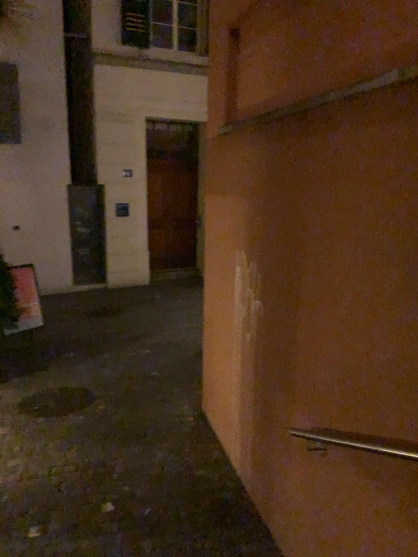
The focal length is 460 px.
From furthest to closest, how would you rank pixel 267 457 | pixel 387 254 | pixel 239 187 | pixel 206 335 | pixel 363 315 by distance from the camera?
pixel 206 335 > pixel 239 187 > pixel 267 457 > pixel 363 315 > pixel 387 254

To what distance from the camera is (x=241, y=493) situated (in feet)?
10.4

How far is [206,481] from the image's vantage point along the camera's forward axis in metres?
3.32

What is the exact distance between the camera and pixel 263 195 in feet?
8.84

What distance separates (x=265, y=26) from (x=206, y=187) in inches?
50.6

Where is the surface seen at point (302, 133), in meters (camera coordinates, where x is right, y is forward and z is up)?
(0.45, 2.23, 0.67)

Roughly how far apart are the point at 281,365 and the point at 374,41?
1.62 m

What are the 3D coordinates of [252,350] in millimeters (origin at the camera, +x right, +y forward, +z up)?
(281, 2938, -493)

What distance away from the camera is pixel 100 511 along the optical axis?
3.02 meters

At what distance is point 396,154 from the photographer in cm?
159

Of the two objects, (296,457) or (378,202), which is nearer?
(378,202)

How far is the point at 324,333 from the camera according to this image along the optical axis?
6.92 feet

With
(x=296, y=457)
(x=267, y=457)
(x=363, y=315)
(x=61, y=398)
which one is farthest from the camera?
(x=61, y=398)

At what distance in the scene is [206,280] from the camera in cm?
376

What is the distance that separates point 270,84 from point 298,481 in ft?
7.33

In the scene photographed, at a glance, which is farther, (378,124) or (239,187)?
(239,187)

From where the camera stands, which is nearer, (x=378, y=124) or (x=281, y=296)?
(x=378, y=124)

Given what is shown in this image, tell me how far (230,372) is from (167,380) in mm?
1747

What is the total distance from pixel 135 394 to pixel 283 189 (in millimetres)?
3009

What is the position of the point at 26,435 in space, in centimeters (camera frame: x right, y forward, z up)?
(-153, 390, -137)

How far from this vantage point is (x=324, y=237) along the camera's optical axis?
2.08 metres

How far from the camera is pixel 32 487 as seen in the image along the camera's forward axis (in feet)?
10.6

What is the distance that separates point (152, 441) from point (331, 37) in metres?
3.16
